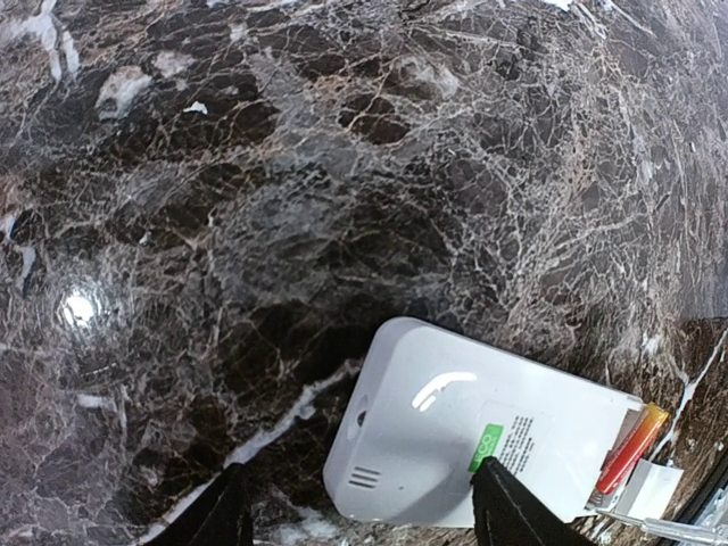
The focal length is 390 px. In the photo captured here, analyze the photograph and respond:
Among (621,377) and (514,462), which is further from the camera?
(621,377)

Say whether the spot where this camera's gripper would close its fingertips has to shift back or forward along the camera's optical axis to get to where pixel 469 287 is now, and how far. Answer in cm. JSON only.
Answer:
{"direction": "forward", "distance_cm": 2.0}

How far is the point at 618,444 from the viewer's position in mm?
119

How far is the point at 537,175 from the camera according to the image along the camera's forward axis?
119mm

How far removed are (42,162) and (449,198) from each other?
115 mm

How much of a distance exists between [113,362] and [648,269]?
20.2 cm

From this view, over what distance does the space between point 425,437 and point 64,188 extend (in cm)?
11.2

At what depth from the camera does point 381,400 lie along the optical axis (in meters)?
0.087

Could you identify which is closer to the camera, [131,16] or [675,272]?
[131,16]

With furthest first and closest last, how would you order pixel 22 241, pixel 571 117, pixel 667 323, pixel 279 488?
pixel 667 323, pixel 571 117, pixel 279 488, pixel 22 241

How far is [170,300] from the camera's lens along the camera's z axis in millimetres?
89

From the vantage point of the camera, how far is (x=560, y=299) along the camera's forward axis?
4.85 inches

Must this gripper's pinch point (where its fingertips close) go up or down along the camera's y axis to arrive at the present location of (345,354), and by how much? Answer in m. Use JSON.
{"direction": "up", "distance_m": 0.033}

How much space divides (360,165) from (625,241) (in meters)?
0.116

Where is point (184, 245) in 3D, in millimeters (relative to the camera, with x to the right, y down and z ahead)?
(-42, -7, 90)

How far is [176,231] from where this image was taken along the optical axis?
0.292 ft

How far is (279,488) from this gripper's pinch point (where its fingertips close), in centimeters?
2.5

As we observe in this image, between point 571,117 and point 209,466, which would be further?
point 571,117

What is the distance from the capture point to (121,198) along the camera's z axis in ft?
0.277

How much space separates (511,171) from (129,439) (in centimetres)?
13.8

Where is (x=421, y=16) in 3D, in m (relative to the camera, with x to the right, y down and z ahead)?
(0.022, -0.083, 0.105)

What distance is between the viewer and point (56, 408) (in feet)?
0.262

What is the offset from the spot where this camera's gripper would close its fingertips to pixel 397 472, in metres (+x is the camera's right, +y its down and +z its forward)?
(0.008, -0.005, -0.004)

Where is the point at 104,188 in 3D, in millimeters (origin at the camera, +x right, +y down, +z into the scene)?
(-63, -22, 83)

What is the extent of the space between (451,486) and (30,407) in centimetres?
11.8

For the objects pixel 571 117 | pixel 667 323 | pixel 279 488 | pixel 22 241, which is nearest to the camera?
pixel 22 241

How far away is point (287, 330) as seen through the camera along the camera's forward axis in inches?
3.85
